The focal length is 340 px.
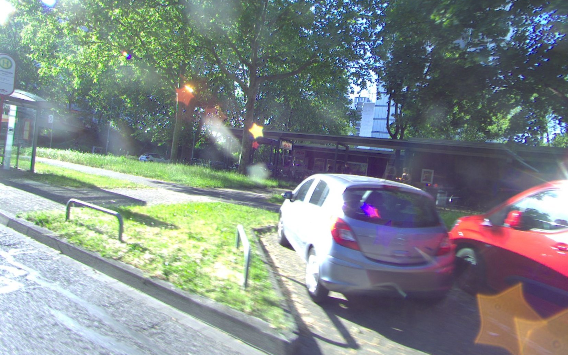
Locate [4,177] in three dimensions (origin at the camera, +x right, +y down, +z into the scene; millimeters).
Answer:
(-8069, -8, 10179)

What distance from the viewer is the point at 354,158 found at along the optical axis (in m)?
35.3

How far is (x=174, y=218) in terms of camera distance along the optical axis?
7.25 m

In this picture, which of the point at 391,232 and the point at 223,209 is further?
the point at 223,209

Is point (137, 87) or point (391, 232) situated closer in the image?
point (391, 232)

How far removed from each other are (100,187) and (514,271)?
1072 cm

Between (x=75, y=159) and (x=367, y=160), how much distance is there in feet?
78.5

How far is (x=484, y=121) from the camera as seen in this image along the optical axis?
1568 centimetres

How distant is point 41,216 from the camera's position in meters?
5.91

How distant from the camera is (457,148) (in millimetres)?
19264

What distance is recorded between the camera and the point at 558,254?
3567 mm

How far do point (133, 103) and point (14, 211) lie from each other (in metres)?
33.9

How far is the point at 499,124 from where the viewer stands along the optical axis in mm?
42829

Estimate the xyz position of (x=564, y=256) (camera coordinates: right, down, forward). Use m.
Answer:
(3.00, 0.82, 3.50)

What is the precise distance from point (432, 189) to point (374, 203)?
18.6 m

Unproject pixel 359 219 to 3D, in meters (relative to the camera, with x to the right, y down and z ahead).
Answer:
(0.83, 0.44, 3.66)

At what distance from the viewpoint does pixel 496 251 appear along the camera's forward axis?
4.39 meters

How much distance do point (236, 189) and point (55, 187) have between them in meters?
7.11

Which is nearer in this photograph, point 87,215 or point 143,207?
point 87,215

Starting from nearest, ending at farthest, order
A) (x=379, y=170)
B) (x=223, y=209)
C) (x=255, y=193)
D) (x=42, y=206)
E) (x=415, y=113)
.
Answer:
(x=42, y=206) → (x=223, y=209) → (x=415, y=113) → (x=255, y=193) → (x=379, y=170)

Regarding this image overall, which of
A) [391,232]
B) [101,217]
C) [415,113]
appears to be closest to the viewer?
[391,232]

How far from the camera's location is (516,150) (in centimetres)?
1545

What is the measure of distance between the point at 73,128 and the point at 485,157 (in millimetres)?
54233
